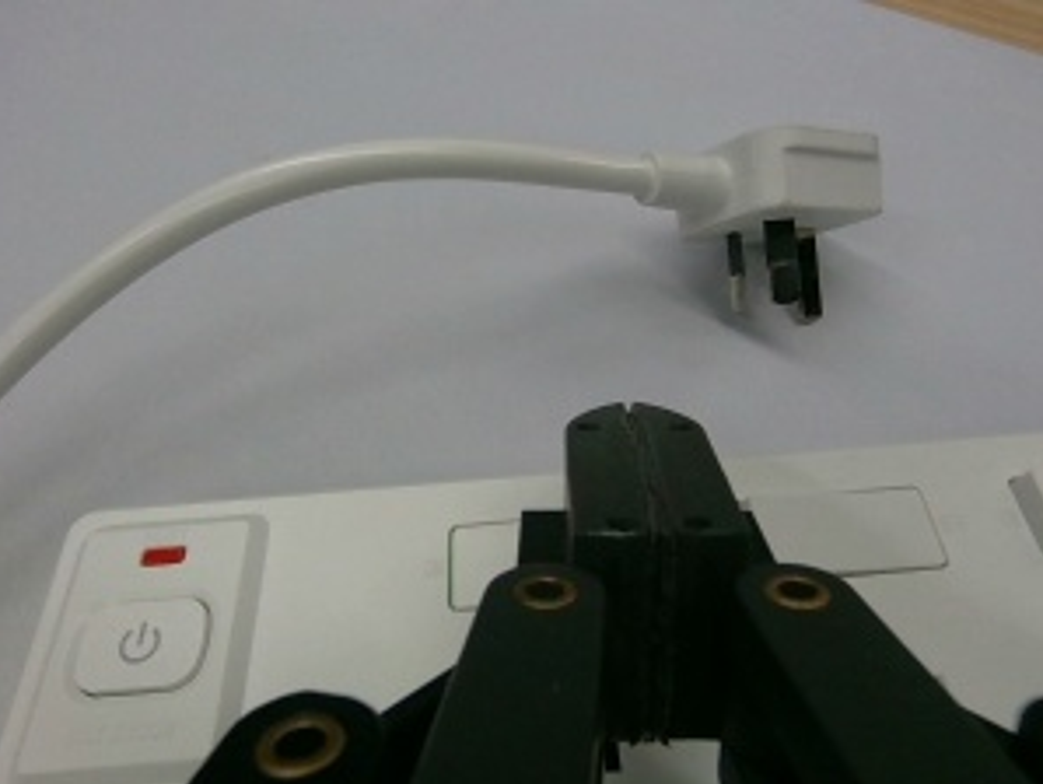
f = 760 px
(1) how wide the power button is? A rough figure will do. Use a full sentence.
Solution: The true width of the power button is 17 mm.
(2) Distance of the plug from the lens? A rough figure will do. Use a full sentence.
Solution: In camera coordinates, the plug has a depth of 146 mm.
